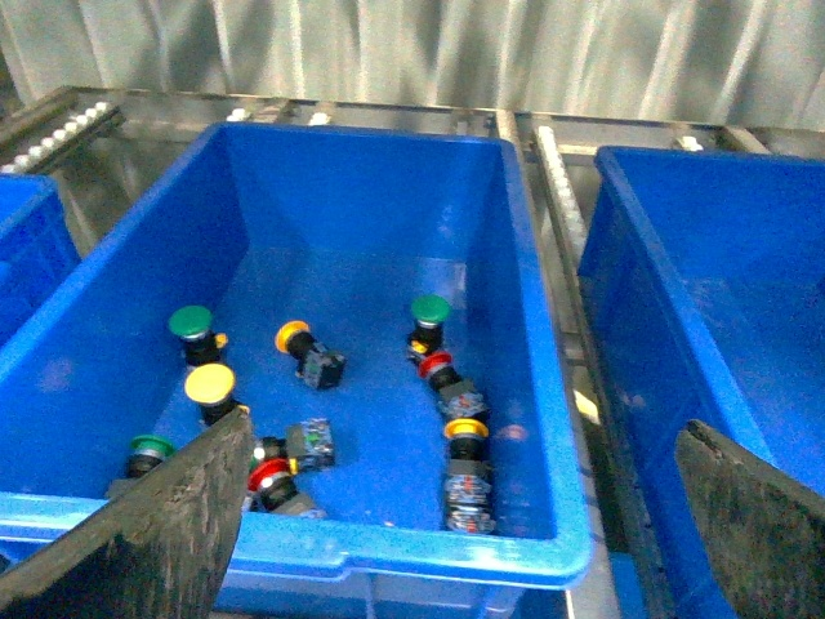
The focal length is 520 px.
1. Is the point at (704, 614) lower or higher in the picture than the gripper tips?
Lower
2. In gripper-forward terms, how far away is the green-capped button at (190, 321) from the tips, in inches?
13.7in
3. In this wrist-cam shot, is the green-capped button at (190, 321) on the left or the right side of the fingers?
Left
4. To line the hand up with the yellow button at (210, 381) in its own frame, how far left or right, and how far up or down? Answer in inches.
Left: 7.2in and down: 8.0in
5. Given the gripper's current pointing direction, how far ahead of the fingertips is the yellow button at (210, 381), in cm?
28.2cm
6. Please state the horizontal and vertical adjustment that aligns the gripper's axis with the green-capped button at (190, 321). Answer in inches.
Left: 8.7in and down: 7.1in
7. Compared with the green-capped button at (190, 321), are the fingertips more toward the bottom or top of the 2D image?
Bottom
